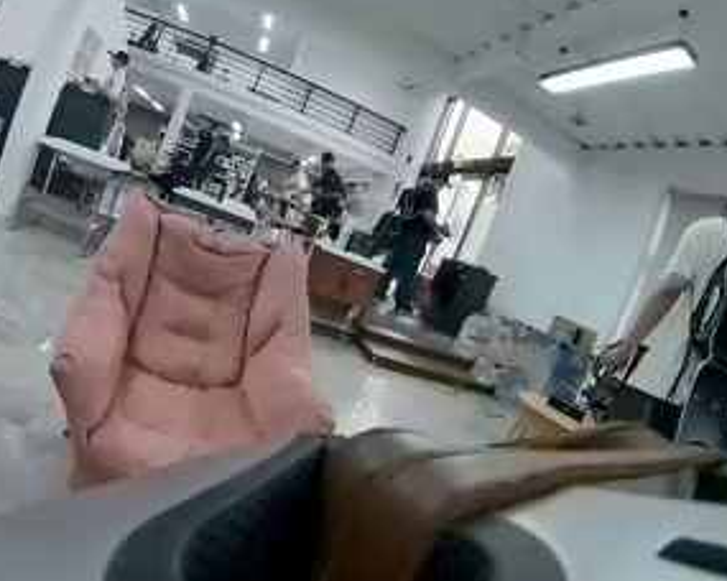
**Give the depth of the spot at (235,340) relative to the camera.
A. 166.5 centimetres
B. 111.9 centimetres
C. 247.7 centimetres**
B. 111.9 centimetres

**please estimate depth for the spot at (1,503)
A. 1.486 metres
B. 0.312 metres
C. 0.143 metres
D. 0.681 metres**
D. 0.681 metres

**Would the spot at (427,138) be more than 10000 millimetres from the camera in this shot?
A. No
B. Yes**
A. No

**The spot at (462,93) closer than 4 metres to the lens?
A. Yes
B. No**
A. Yes

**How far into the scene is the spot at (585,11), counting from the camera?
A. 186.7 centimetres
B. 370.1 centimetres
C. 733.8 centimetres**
A. 186.7 centimetres

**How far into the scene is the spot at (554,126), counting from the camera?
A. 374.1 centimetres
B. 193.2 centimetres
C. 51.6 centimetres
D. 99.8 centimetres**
A. 374.1 centimetres

